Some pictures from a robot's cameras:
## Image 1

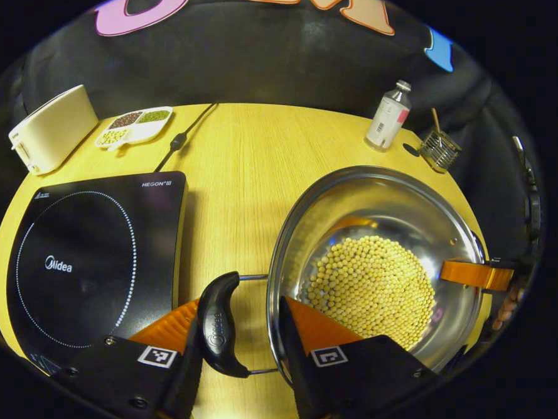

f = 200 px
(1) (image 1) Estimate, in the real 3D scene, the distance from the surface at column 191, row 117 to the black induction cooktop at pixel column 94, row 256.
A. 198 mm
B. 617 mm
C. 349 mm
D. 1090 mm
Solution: C.
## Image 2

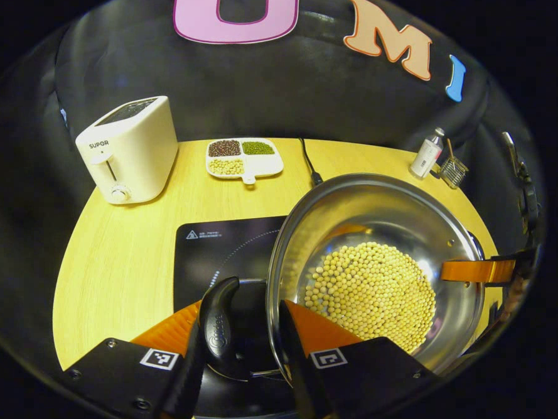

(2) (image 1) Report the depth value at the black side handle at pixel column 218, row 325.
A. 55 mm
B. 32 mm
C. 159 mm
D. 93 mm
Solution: D.
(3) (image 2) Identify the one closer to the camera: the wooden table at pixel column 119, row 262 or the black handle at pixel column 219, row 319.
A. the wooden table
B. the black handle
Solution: B.
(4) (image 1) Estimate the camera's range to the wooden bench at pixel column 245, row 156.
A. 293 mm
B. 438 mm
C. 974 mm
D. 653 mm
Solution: A.
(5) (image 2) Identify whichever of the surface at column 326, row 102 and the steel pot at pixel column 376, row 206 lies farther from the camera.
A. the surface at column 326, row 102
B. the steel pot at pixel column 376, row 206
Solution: A.
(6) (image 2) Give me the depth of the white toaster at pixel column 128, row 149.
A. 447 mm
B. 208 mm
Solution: B.
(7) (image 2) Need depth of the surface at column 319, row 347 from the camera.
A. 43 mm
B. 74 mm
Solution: B.
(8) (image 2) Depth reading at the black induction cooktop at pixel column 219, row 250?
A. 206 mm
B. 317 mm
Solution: A.
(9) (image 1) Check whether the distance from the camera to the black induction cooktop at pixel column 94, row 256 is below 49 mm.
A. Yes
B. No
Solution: B.
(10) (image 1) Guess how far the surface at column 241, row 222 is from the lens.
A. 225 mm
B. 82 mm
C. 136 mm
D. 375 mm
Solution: A.
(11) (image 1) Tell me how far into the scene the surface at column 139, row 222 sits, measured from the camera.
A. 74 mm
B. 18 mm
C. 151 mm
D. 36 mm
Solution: C.
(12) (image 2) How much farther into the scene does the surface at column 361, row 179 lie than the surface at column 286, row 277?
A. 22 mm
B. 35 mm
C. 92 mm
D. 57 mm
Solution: B.
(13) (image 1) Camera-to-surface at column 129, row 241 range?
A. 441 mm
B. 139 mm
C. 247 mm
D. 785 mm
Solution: B.
